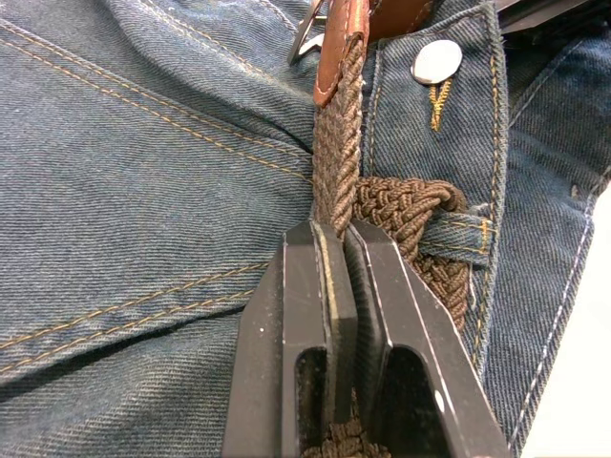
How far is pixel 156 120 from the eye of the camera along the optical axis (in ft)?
0.409

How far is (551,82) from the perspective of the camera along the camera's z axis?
5.26 inches

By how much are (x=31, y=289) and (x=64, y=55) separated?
90mm

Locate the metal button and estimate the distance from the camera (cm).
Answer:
[436,59], 10.7 cm

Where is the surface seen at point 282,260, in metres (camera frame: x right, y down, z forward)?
(-0.004, 0.006, 0.070)

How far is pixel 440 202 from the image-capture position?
0.312 ft

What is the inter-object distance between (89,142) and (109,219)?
3.0 cm

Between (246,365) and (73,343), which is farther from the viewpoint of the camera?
(73,343)

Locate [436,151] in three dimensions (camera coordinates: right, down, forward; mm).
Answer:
(37, -20, 103)

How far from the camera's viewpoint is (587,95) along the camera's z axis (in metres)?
0.129

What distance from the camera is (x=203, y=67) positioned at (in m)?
0.129

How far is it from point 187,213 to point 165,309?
2.9 centimetres

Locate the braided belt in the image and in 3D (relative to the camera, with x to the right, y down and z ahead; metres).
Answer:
(334, 172), at (0.007, -0.012, 0.088)

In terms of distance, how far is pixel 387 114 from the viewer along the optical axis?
0.110 meters

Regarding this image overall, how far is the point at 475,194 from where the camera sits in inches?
3.82

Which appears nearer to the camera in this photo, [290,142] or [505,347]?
[505,347]

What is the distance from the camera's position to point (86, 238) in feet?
0.338

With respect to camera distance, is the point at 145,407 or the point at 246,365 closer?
the point at 246,365

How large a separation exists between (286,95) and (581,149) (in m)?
0.101
